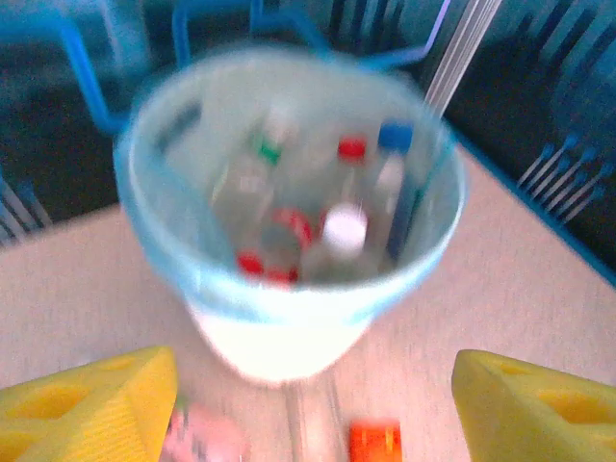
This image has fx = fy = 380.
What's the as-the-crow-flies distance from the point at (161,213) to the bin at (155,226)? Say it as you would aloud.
Three centimetres
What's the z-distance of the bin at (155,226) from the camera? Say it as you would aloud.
Twenty-four centimetres
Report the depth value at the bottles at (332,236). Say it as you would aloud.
Twenty-eight centimetres
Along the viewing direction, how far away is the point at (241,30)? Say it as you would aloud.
Forty-nine centimetres
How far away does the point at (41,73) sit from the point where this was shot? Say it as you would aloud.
Forty centimetres
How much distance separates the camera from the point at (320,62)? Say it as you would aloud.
Thirty-seven centimetres
